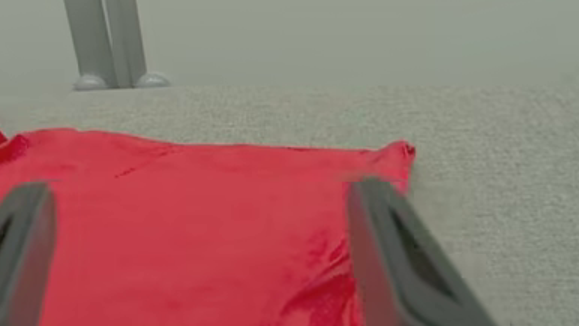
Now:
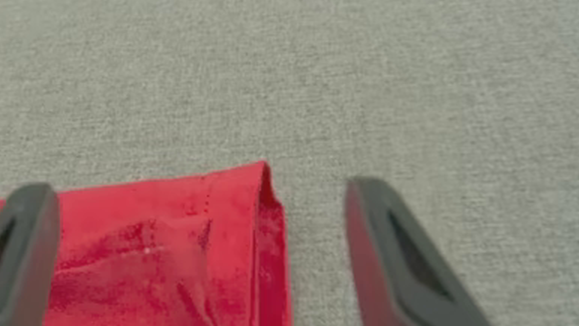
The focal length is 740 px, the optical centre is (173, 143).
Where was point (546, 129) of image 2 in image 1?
[508, 276]
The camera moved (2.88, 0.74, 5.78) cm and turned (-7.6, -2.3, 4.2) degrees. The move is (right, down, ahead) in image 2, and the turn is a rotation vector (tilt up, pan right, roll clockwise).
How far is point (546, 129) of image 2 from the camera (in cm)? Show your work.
Same point in image 1: (508, 276)
Lens distortion: small
With the camera's turn undone = (508, 276) rotated by (7.6, 2.3, -4.2) degrees = (545, 152)
Shift in y = 152 − 129 = 23 px
Pixels from centre = 152 − 143 = 9 px
Depth = (focal length × move down − pixels from centre × move ahead) / shift = (740 × 0.74 − 9 × 5.78) / 23 = (547.6 − 52.02) / 23 = 495.58 / 23 = 21.5 cm
